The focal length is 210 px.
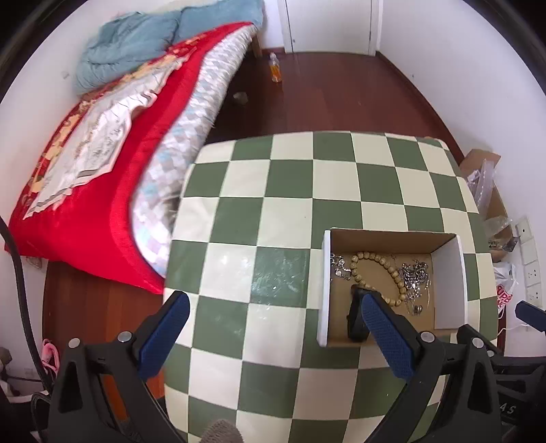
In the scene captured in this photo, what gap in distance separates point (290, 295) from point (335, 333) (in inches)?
3.04

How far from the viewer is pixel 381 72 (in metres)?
1.233

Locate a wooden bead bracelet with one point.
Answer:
(388, 267)

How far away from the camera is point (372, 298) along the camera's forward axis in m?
0.098

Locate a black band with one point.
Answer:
[355,317]

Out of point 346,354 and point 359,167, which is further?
point 359,167

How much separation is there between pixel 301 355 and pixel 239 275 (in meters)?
0.136

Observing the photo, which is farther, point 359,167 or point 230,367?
point 359,167

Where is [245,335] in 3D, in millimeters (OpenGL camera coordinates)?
(-38, -135, -247)

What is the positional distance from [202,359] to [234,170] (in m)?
0.309

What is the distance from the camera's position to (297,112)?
41.48 inches

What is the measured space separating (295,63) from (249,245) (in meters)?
1.821

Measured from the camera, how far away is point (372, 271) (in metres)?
0.256

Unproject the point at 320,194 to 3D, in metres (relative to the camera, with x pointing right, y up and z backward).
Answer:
(0.070, 0.057, -0.313)

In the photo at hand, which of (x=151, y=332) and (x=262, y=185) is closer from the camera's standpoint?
(x=151, y=332)

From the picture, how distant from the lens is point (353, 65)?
1290 millimetres

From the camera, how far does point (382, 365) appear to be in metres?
0.204

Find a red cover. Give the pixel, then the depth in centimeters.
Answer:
(126, 180), 32.1 centimeters

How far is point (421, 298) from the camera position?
0.229m

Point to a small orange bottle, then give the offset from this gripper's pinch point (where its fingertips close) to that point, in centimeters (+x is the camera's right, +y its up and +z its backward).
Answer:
(275, 68), offset (1.1, 118.0, -101.8)

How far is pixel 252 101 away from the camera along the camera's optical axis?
1.157m

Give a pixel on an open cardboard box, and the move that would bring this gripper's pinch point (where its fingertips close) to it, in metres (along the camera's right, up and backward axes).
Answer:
[449,283], offset (0.226, -0.033, -0.064)
